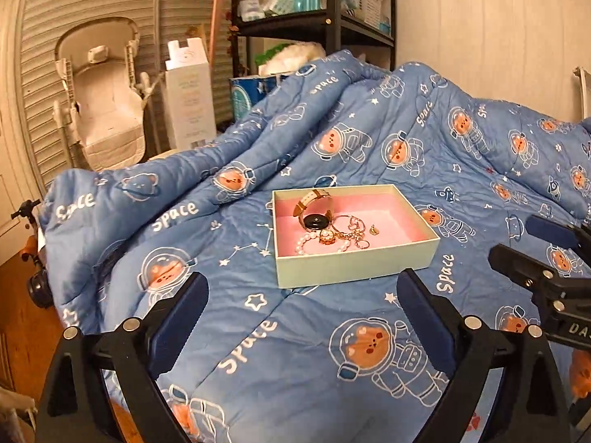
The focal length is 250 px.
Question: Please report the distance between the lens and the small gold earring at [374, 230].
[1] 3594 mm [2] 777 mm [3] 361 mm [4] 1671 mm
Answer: [3]

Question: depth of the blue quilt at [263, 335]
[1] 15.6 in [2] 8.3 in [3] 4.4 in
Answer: [2]

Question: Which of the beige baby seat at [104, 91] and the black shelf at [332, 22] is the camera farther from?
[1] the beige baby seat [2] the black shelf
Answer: [1]

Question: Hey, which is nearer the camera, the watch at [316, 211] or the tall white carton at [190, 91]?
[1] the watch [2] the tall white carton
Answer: [1]

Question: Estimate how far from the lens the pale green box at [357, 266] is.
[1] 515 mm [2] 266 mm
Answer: [2]

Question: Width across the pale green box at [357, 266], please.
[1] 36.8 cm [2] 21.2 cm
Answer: [2]

